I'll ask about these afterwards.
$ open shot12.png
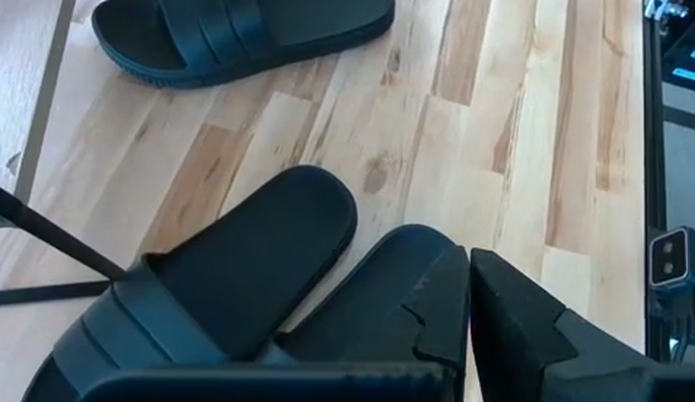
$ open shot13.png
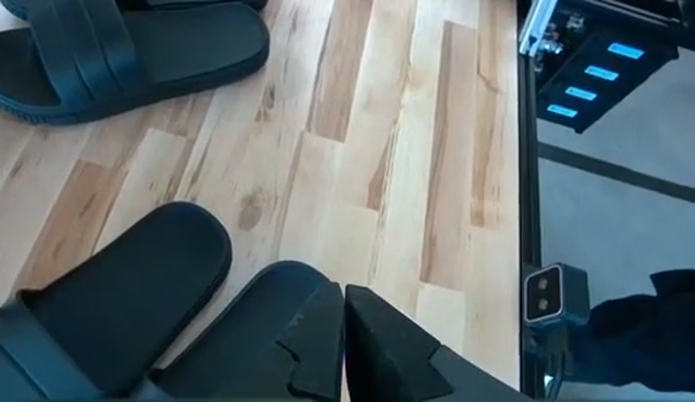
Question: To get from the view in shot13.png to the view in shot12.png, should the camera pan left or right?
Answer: Left

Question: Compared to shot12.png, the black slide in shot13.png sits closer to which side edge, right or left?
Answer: Left

